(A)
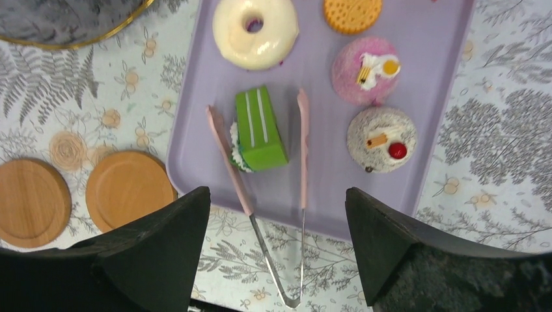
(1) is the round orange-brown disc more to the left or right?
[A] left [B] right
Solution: [A]
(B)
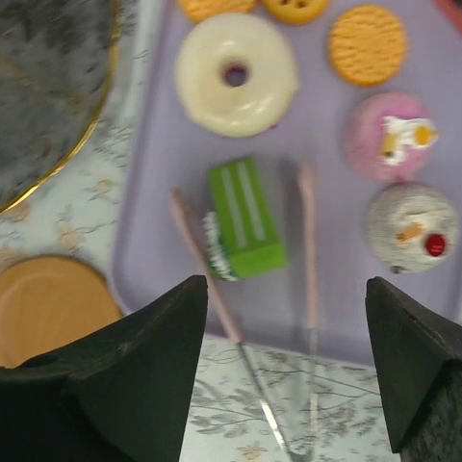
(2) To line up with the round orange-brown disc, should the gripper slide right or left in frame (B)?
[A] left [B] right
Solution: [A]
